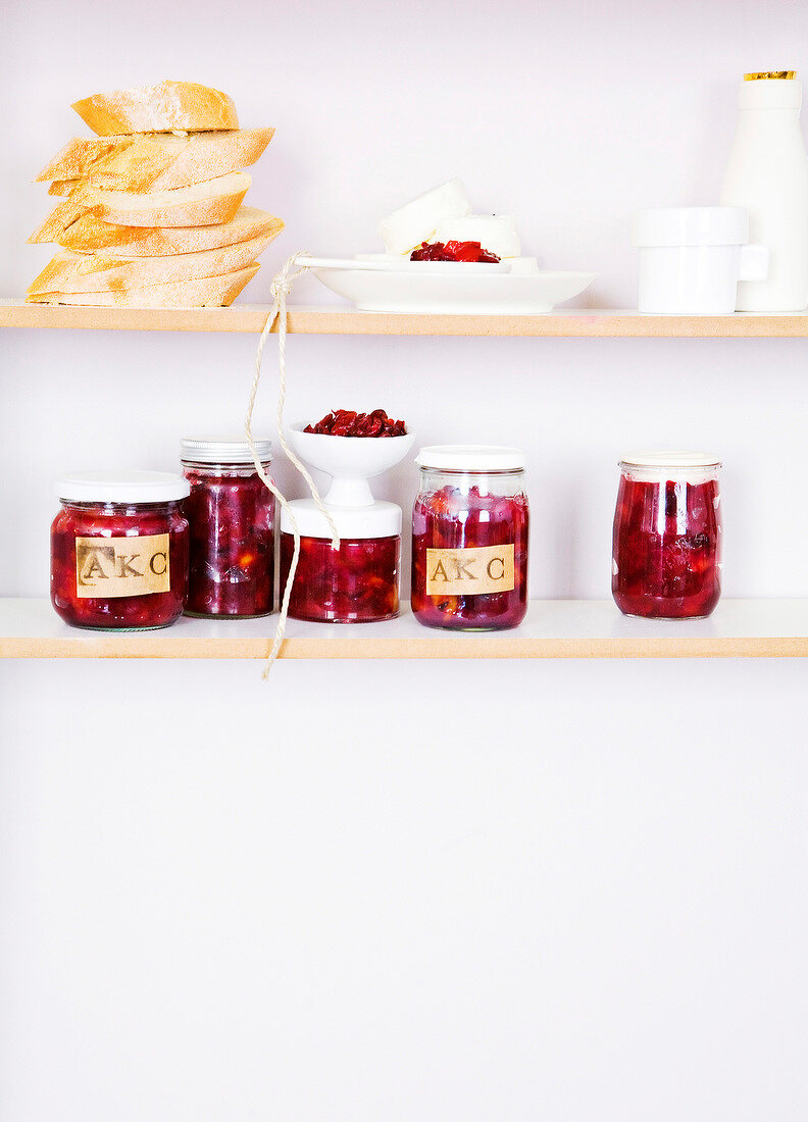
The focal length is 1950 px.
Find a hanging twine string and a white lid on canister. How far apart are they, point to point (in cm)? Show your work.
Hanging twine string: at (279, 314), depth ~ 135.9 cm
White lid on canister: at (121, 487), depth ~ 135.8 cm
Offset across the image ~ 16.3 cm
Depth offset = 135.9 - 135.8 = 0.1 cm
Total distance = sqrt(offset across the image**2 + depth offset**2) = sqrt(16.3**2 + 0.1**2) = 16.3 cm
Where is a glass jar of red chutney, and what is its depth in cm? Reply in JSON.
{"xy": [470, 539], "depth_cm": 138.7}
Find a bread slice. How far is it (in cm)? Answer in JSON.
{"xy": [141, 268], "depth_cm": 136.2}
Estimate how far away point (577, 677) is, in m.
1.579
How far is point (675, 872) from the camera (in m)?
1.602
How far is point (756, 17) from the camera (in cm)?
149.6
